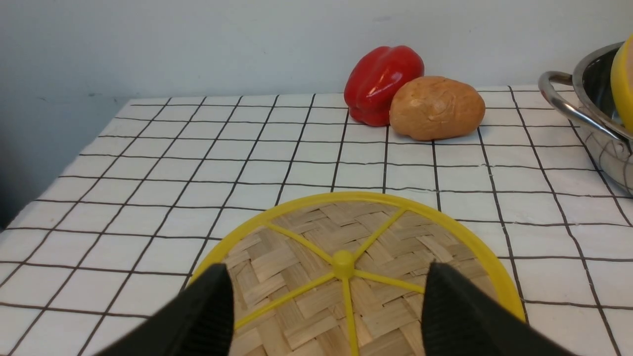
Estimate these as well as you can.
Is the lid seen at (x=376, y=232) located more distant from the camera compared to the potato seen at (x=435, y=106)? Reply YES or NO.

NO

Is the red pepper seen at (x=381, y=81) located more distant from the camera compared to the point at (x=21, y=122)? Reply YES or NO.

NO

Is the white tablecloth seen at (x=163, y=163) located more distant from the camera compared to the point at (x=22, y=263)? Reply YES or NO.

YES

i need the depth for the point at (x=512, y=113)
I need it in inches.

I'd estimate 19.8in.

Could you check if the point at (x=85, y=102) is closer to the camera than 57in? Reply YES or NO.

YES

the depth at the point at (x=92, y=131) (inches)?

Approximately 24.7in.

